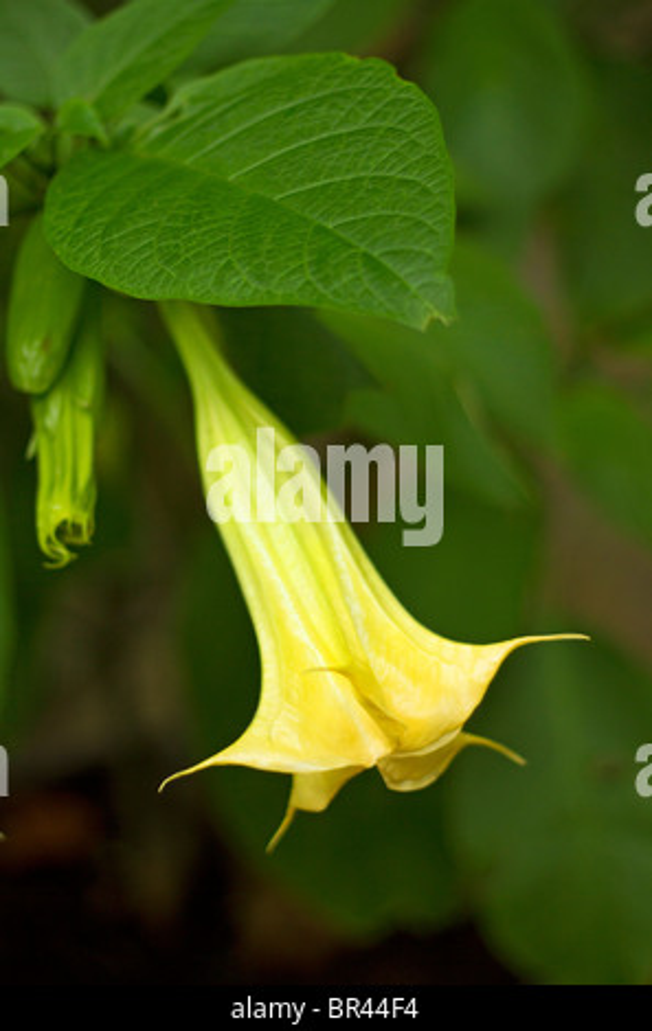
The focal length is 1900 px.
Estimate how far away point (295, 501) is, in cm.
69.2
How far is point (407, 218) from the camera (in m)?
0.593
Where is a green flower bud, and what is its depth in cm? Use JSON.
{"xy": [69, 446], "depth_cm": 70.0}
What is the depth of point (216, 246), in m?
0.613
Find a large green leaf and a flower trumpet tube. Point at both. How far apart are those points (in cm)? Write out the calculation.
Large green leaf: pixel (271, 196), depth ≈ 63.4 cm
Flower trumpet tube: pixel (323, 615), depth ≈ 67.2 cm
Difference across the image ≈ 14.3 cm
Depth difference = 67.2 - 63.4 = 3.8 cm
Straight-line distance = √(difference across the image² + depth difference²) = √(14.3² + 3.8²) = 14.8 cm
